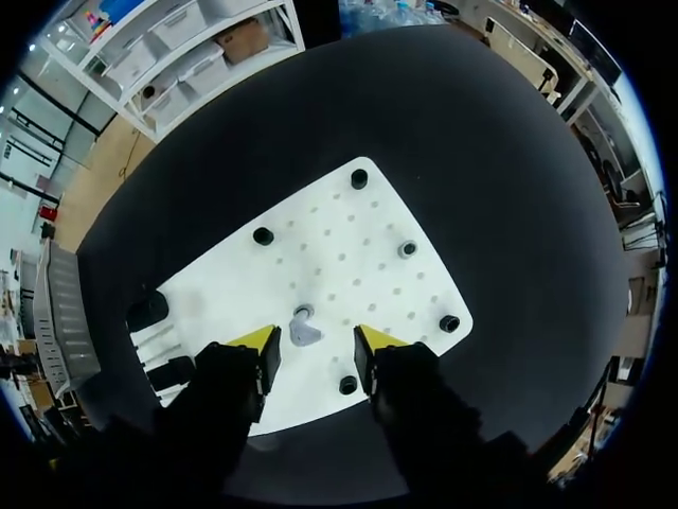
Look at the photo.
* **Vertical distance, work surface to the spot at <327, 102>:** 0.000 m.
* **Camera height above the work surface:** 0.158 m.
